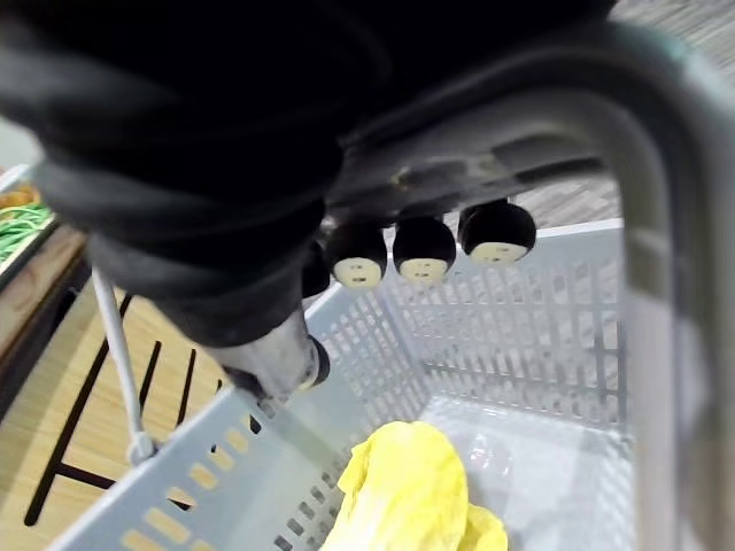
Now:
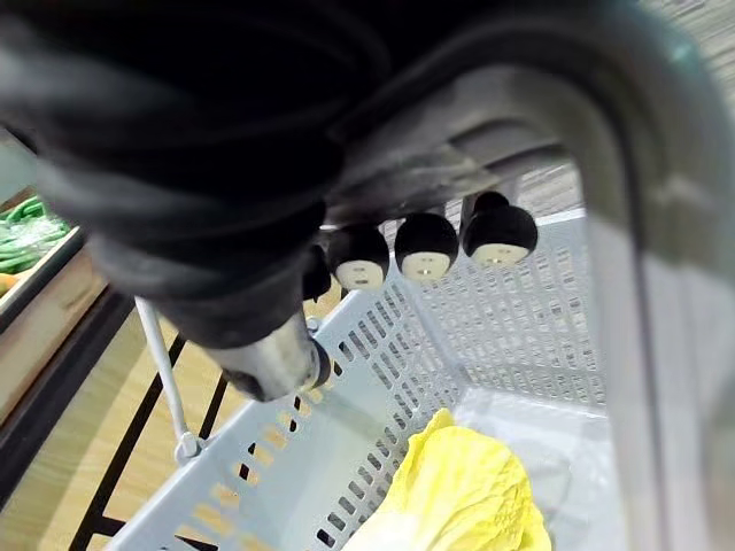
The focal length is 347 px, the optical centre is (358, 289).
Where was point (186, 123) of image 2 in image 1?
on the gripper
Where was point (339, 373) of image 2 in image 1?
hidden
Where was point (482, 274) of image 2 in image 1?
hidden
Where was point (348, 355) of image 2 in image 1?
hidden
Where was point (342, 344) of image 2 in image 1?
hidden
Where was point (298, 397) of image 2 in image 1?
hidden
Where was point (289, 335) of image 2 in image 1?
on the gripper
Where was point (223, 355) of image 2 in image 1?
on the gripper
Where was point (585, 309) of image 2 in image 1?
hidden
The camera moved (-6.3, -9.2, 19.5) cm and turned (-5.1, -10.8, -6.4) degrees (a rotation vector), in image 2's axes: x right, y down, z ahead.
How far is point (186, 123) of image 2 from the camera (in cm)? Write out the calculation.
In image 1: it moves with the camera, so can't triangulate
Depth ~ 4.3 cm
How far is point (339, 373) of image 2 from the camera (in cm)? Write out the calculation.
In image 1: hidden, so can't triangulate
Depth ~ 27.5 cm
